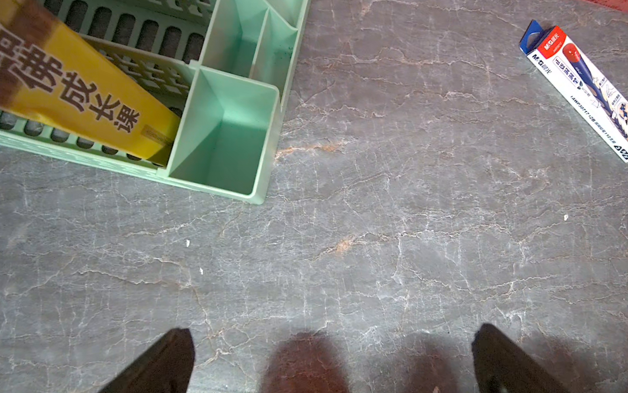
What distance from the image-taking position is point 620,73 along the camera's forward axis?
35.3 centimetres

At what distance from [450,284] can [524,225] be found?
0.370 ft

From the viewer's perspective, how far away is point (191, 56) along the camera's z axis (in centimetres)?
31.0

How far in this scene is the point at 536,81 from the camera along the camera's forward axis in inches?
13.51

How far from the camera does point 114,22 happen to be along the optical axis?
1.000ft

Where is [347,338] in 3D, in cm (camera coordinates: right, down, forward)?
(3.5, 13.3, 30.4)

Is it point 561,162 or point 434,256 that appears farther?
point 561,162

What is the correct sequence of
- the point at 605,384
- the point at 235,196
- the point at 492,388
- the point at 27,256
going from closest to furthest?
the point at 492,388
the point at 235,196
the point at 27,256
the point at 605,384

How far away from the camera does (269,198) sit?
30.8 cm

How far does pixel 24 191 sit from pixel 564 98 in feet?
1.98

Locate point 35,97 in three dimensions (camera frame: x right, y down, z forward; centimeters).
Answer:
(-11.4, -3.8, 12.5)

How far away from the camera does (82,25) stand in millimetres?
302

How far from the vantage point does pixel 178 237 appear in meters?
0.30

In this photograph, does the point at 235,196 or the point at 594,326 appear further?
the point at 594,326

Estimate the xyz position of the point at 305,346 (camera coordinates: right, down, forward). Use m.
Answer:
(-0.007, 0.138, 0.301)

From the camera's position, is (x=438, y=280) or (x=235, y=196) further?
(x=438, y=280)

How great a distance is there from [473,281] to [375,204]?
13.5 cm

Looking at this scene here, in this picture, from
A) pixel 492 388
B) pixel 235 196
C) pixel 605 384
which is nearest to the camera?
pixel 492 388

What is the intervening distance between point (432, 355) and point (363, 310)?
0.282ft

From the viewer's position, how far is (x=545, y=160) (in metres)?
0.34

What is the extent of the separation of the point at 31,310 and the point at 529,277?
0.50 m

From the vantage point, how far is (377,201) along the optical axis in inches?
12.46

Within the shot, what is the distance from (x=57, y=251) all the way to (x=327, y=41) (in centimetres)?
33.3
